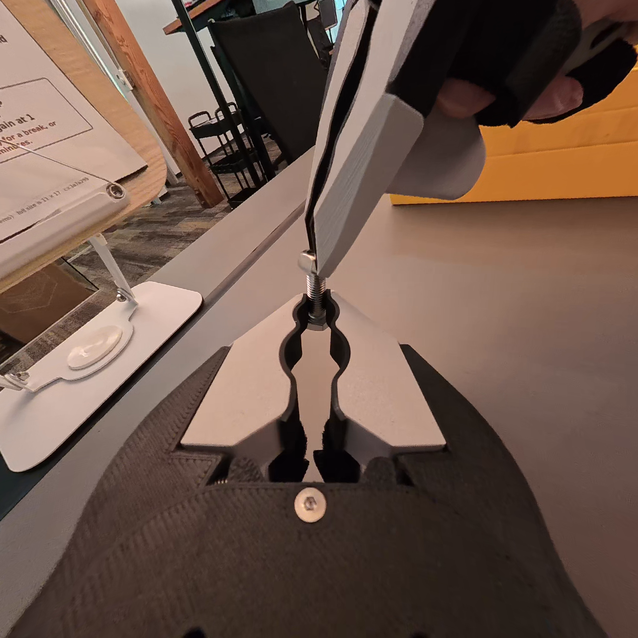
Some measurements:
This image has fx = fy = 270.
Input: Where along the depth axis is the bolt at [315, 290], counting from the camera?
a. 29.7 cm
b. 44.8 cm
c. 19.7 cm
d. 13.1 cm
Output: d
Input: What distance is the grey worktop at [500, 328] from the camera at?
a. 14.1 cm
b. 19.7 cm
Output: b
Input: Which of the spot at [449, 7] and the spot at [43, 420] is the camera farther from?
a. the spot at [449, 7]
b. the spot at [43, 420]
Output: b
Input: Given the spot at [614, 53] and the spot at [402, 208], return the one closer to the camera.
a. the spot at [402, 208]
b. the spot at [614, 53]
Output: b
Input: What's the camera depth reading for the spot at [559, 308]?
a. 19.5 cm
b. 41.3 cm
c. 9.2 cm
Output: a
